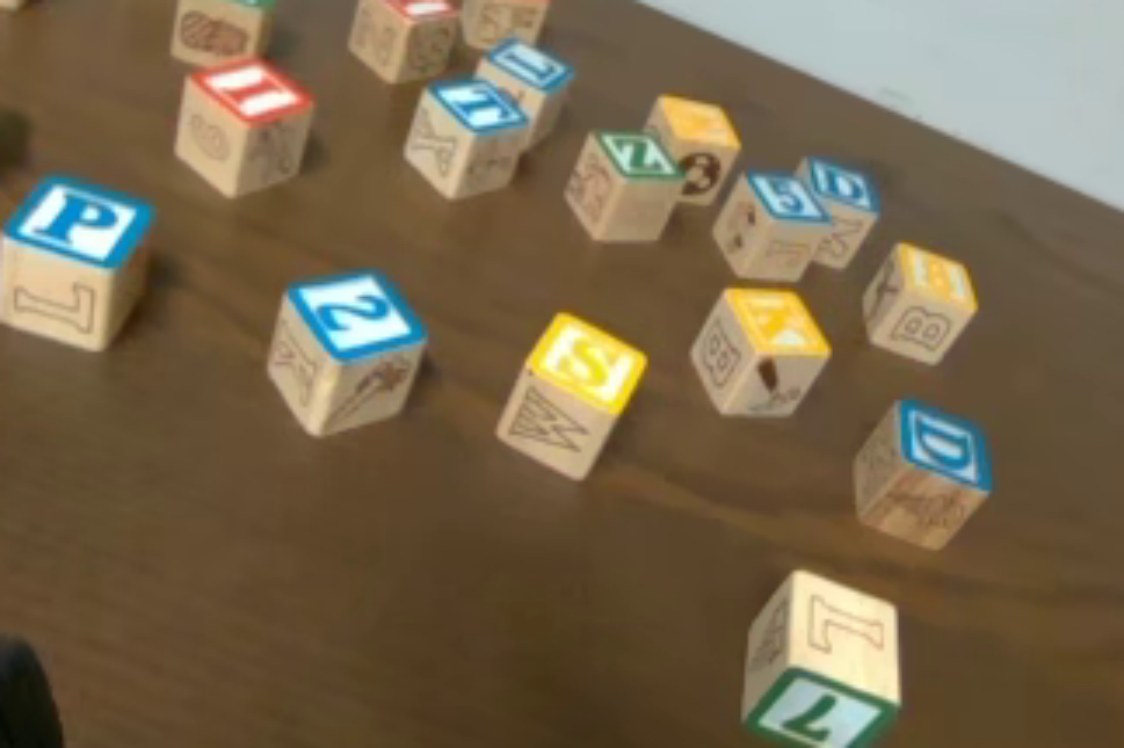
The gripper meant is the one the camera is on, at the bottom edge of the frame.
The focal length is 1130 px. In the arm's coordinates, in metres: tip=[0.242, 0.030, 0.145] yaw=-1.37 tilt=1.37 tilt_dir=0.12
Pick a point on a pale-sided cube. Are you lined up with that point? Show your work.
Pale-sided cube: pixel (349, 328)
Spot straight below the gripper: below the image
Offset right in the image: about -0.029 m
Offset up in the image: about 0.178 m
Image right, in the arm's axes = (cos(yaw), sin(yaw)) = (cos(-1.37), sin(-1.37)) = (0.199, -0.980)
Image up, in the arm's axes = (-sin(yaw), cos(yaw)) = (0.980, 0.199)
Move = offset right * image right + offset up * image up = -0.029 * (0.199, -0.980) + 0.178 * (0.980, 0.199) = (0.169, 0.064) m
Goal = tip + move = (0.242, 0.030) + (0.169, 0.064) = (0.411, 0.094) m
Distance to move = sqrt(0.169^2 + 0.064^2) = 0.181 m
Lined up (within 0.02 m)? 0.181 >= 0.02, so no
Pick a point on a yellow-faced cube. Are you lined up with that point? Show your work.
Yellow-faced cube: pixel (582, 367)
Spot straight below the gripper: below the image
Offset right in the image: about 0.037 m
Offset up in the image: about 0.191 m
Image right, in the arm's axes = (cos(yaw), sin(yaw)) = (cos(-1.37), sin(-1.37)) = (0.199, -0.980)
Image up, in the arm's axes = (-sin(yaw), cos(yaw)) = (0.980, 0.199)
Move = offset right * image right + offset up * image up = 0.037 * (0.199, -0.980) + 0.191 * (0.980, 0.199) = (0.195, 0.002) m
Goal = tip + move = (0.242, 0.030) + (0.195, 0.002) = (0.437, 0.032) m
Distance to move = sqrt(0.195^2 + 0.002^2) = 0.195 m
Lined up (within 0.02 m)? 0.195 >= 0.02, so no
